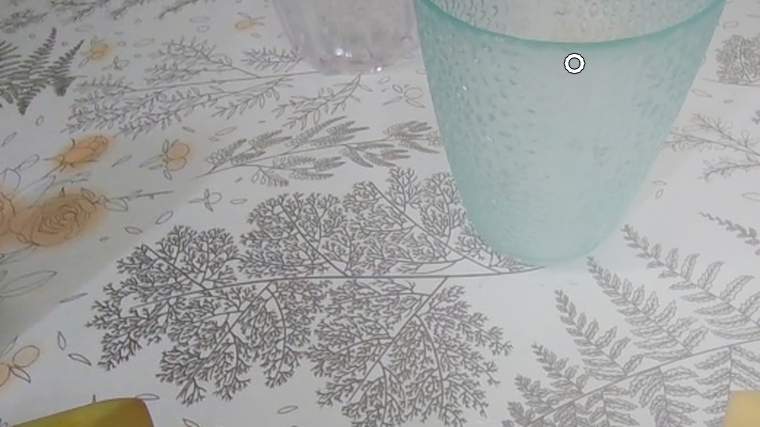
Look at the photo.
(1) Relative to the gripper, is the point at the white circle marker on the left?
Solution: no
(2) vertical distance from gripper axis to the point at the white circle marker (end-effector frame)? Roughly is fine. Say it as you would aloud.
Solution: up: five centimetres
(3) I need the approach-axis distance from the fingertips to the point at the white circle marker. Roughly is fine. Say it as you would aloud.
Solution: five centimetres
